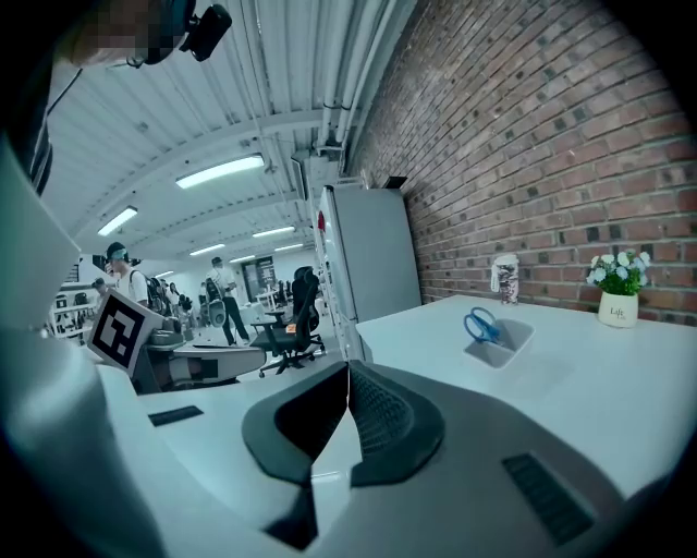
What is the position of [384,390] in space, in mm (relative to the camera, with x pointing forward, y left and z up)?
(71, -17, -53)

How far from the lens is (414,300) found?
42.76 inches

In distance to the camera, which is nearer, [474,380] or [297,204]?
[474,380]

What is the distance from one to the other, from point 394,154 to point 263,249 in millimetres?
3179

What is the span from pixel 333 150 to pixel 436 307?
7.163 feet

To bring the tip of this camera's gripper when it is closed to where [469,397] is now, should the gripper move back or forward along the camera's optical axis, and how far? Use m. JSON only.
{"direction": "back", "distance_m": 0.051}

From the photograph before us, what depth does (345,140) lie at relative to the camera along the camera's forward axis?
1521 millimetres

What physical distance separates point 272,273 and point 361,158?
2.726 meters

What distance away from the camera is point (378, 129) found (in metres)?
1.145

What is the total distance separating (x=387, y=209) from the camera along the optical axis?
40.27 inches

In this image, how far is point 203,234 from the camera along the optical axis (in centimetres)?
313.4

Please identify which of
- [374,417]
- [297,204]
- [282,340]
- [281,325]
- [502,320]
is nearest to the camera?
[374,417]

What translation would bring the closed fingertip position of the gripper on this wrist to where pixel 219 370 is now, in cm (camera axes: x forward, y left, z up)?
(2.5, 12.8, -3.8)

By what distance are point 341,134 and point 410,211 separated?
1.234 m

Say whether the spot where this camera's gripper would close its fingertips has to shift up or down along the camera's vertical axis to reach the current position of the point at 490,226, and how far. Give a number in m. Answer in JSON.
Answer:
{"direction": "up", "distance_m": 0.291}

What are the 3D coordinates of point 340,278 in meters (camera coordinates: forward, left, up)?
(1.029, 0.062, 0.021)

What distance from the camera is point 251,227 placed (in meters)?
3.330

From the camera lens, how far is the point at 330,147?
1659mm

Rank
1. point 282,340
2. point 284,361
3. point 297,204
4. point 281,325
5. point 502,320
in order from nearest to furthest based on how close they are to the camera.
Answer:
point 502,320 → point 282,340 → point 284,361 → point 281,325 → point 297,204

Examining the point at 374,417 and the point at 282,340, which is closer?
the point at 374,417

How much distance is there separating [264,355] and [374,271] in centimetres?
88.9

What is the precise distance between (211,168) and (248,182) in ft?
3.912

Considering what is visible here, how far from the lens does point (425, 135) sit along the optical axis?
72.6 centimetres

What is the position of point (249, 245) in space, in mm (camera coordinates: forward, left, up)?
(3342, 2257, 814)

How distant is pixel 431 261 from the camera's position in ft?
3.282

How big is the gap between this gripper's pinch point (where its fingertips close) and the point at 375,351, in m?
0.389

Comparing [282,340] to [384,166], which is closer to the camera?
[384,166]
